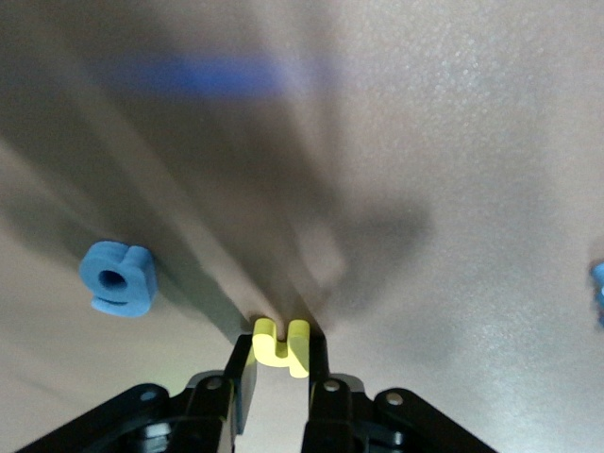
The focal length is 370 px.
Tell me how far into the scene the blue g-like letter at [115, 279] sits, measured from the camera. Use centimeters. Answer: 13
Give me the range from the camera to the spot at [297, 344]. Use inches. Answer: 6
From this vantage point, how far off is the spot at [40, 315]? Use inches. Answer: 6
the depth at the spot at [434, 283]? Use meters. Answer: 0.13
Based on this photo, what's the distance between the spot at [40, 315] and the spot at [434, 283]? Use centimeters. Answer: 16
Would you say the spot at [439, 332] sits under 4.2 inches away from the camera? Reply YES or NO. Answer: NO.
